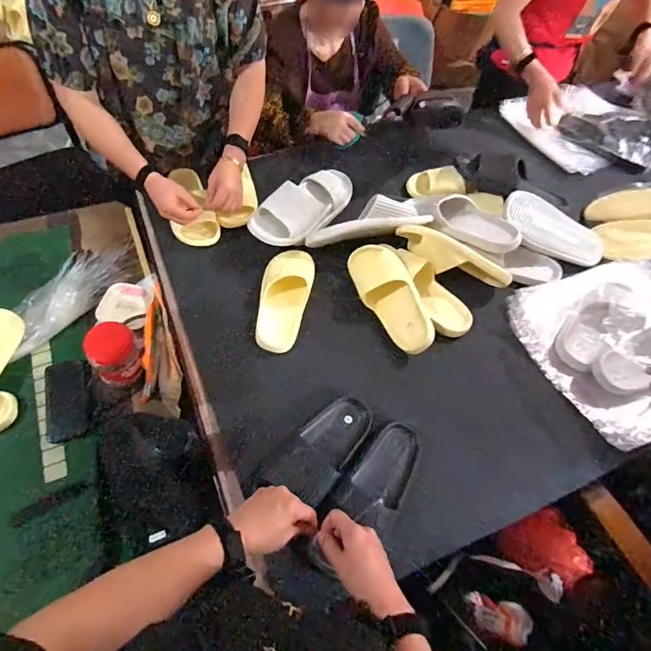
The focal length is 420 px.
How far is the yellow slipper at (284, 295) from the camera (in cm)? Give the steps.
Edge pixels: (297, 249), (267, 351)
True size across the line of sight: about 22.1 cm
Size in pixels = sqrt((297 - 267)^2 + (351 - 249)^2) = 106 px
Distance = focal length * true size / size in pixels = 420 * 22.1 / 106 = 87.6 cm
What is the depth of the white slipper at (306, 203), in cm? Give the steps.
Edge pixels: (262, 242), (341, 172)
True size across the line of sight: about 24.5 cm
Size in pixels = sqrt((341 - 262)^2 + (242 - 172)^2) = 106 px
Distance = focal length * true size / size in pixels = 420 * 24.5 / 106 = 97.1 cm
